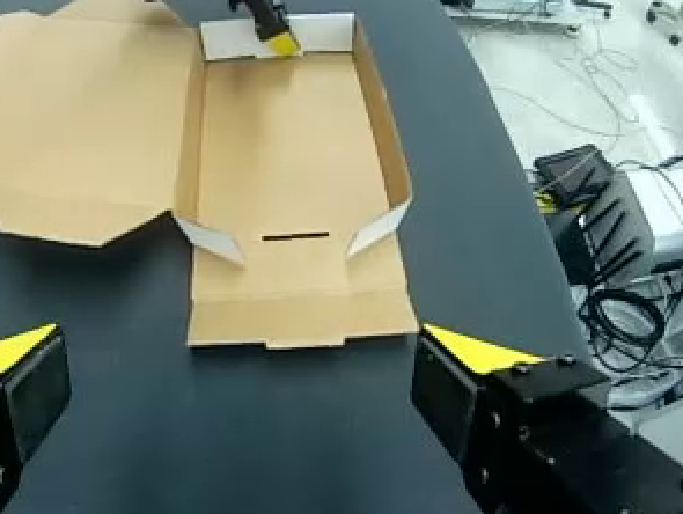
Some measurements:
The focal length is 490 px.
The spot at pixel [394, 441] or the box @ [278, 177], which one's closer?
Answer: The spot at pixel [394, 441]
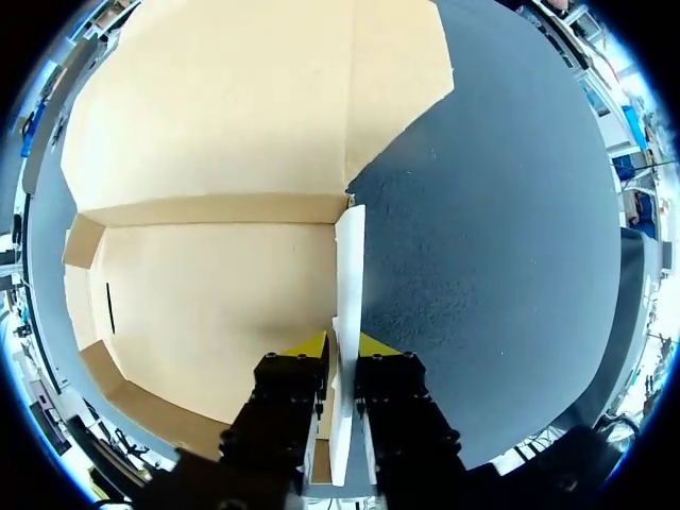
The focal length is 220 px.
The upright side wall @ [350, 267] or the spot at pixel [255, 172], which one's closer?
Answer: The upright side wall @ [350, 267]
